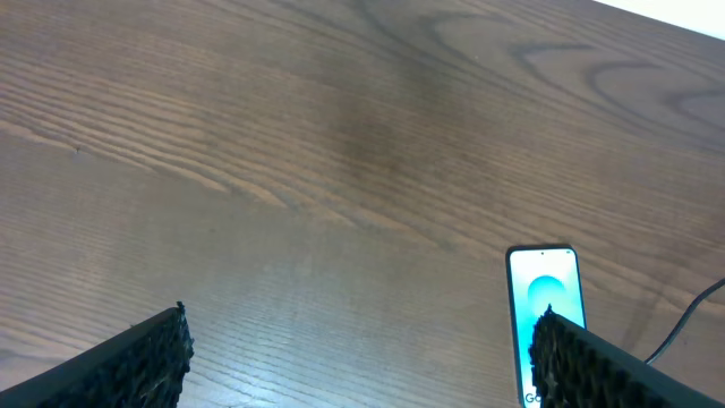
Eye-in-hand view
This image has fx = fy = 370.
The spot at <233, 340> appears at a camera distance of 345 millimetres.
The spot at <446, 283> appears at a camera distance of 375 millimetres.
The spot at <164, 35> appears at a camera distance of 393 millimetres.
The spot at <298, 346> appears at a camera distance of 350 millimetres.
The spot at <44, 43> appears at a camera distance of 379 millimetres.
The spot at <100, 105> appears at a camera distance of 373 millimetres.
